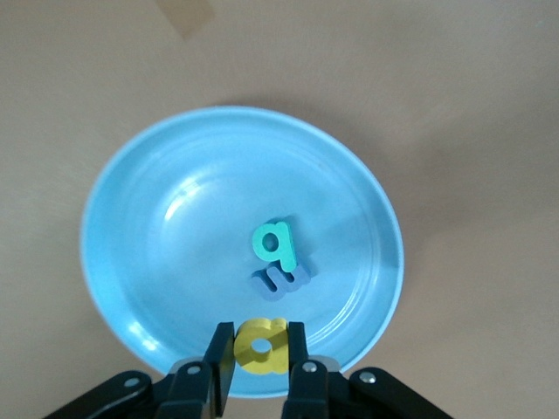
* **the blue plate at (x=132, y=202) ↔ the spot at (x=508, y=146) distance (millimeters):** 230
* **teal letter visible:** true
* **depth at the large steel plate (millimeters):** large steel plate not found
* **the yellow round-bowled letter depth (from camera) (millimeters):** 147
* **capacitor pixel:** not found
